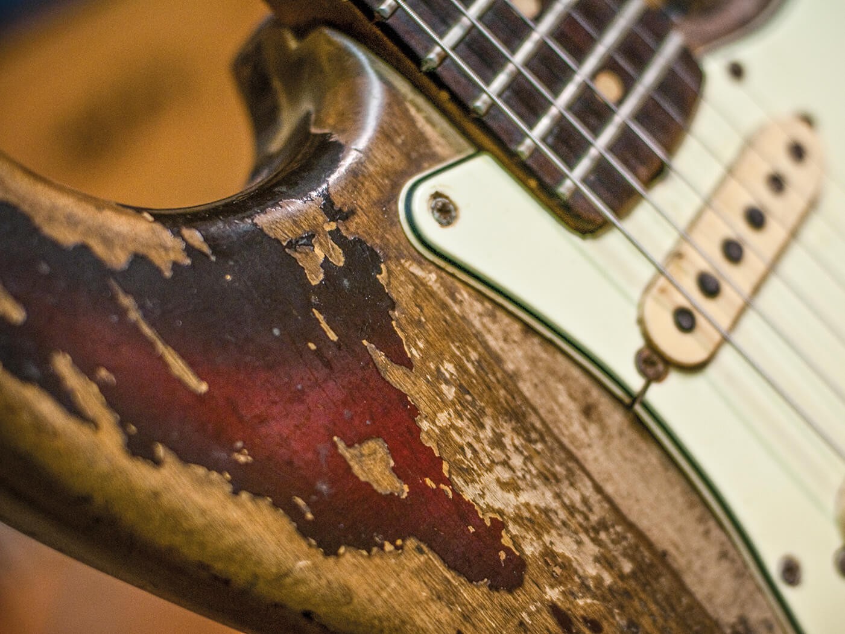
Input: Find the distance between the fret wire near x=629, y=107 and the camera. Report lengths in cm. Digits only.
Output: 22.5
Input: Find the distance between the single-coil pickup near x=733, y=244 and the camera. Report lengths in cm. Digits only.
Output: 22.8
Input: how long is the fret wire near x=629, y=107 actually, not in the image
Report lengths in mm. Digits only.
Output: 53
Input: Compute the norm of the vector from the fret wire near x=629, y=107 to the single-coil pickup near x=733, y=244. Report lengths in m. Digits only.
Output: 0.046
